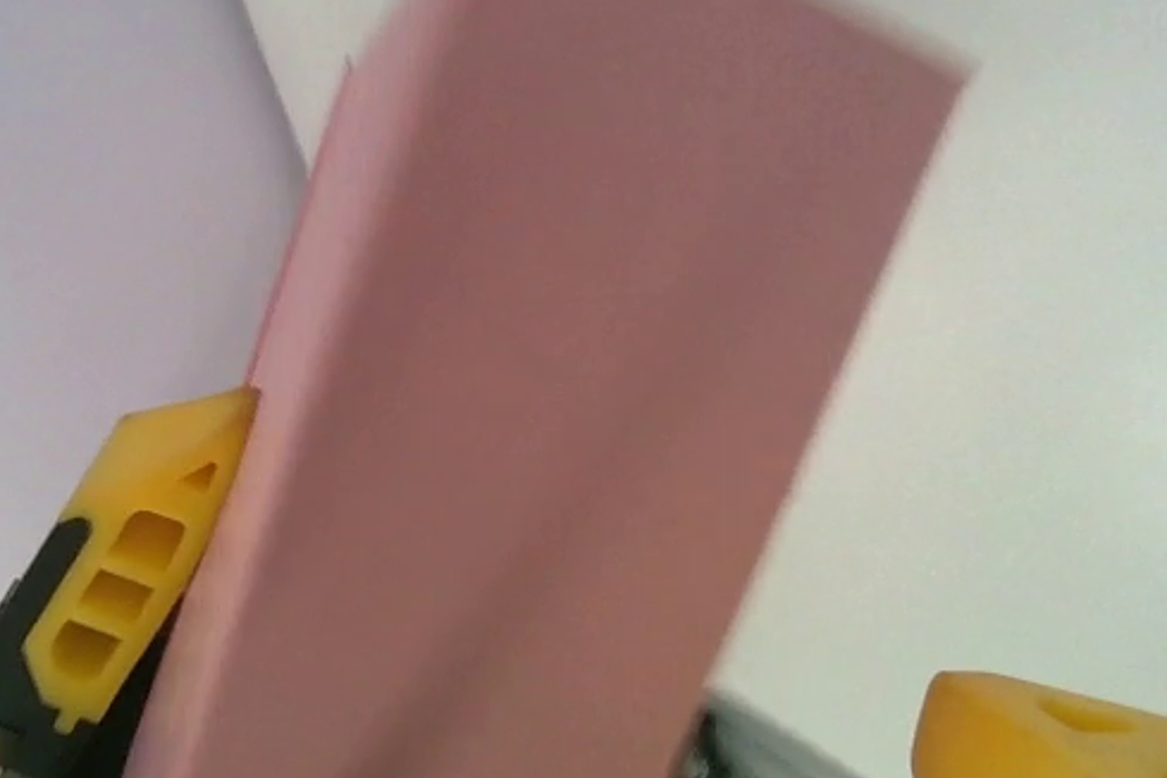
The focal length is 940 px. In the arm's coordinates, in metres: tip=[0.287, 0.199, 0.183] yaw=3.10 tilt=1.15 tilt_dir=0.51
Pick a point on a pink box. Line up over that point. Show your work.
Pink box: pixel (621, 170)
Going straight down, the gripper lands at: (462, 707)
Error right in the image ≈ -0.021 m (as if seen from straight overhead; perspective puts the point's pixel right of the landing spot)
Error up in the image ≈ 0.044 m
Image right, in the arm's axes = (cos(yaw), sin(yaw)) = (cos(3.10), sin(3.10)) = (-0.999, 0.042)
Image up, in the arm's axes = (-sin(yaw), cos(yaw)) = (-0.042, -0.999)
Move = error right · image right + error up · image up = -0.021 · (-0.999, 0.042) + 0.044 · (-0.042, -0.999) = (0.019, -0.045) m
New position = tip + move = (0.287, 0.199) + (0.019, -0.045) = (0.306, 0.154) m
Distance to move = √(0.019² + (-0.045)²) = 0.049 m
Already lined up (within 0.02 m)? 0.049 ≥ 0.02, so no
